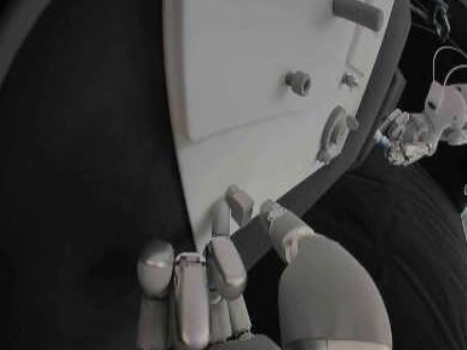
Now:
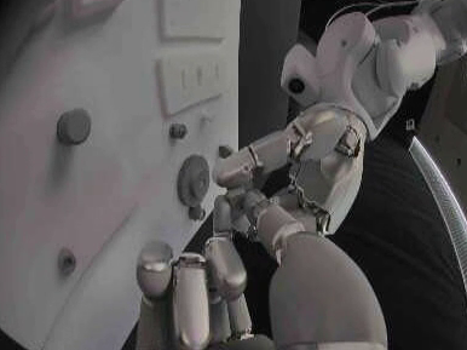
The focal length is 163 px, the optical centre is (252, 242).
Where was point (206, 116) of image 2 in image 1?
[356, 83]
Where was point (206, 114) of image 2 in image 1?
[357, 82]
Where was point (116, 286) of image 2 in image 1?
[271, 159]
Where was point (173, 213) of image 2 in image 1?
[317, 139]
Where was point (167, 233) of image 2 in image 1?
[307, 151]
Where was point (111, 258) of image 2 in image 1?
[286, 128]
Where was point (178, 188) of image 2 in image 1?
[327, 121]
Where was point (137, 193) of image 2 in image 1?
[319, 96]
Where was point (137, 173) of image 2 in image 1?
[326, 82]
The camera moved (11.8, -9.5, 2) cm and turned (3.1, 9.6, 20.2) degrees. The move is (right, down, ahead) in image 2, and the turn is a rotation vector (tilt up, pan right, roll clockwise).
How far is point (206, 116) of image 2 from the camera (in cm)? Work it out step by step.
Same point in image 1: (356, 83)
Lens distortion: too large to triangulate
Estimated depth ≈ 19.7 cm
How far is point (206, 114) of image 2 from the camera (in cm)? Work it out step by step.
Same point in image 1: (357, 82)
Lens distortion: too large to triangulate
Estimated depth ≈ 19.6 cm
